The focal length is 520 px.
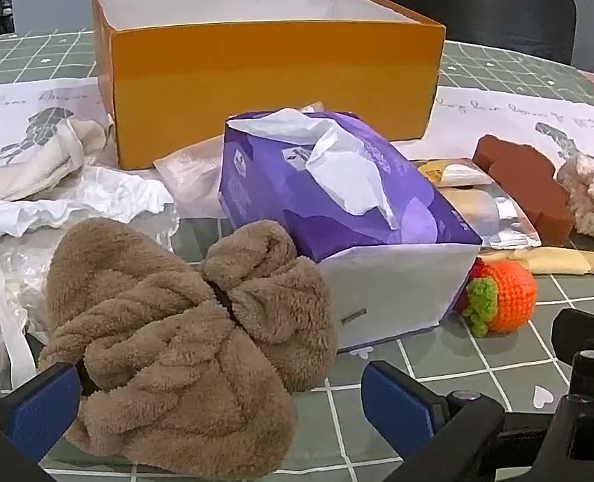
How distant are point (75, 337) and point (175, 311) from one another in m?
0.044

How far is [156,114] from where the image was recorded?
377mm

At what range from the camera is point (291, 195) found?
25.4 centimetres

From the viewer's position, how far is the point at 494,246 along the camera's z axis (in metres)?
0.331

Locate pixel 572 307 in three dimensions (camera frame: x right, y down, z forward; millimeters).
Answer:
(194, 45, 327)

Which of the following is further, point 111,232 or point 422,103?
point 422,103

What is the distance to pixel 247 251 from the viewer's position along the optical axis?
0.742 feet

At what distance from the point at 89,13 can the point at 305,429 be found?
6.909 feet

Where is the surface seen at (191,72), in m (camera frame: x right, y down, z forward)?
(-0.075, -0.125, 0.367)

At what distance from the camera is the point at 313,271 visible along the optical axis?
0.216 meters

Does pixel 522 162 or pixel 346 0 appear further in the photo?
pixel 346 0

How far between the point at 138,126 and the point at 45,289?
194mm

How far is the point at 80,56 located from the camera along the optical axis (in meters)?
0.616

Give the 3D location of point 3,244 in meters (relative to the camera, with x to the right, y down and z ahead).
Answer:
(-0.142, 0.001, 0.227)

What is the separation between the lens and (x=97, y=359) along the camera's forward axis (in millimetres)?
195

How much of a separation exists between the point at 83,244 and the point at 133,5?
0.385m

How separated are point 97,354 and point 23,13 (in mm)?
2171

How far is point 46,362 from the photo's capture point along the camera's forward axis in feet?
0.646

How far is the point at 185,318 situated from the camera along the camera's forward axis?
0.206 m

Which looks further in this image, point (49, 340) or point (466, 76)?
point (466, 76)

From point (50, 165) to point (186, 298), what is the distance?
5.80 inches

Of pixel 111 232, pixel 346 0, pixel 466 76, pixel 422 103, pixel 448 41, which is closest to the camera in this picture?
pixel 111 232

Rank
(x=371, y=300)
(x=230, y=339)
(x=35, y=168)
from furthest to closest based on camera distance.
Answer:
(x=35, y=168)
(x=371, y=300)
(x=230, y=339)
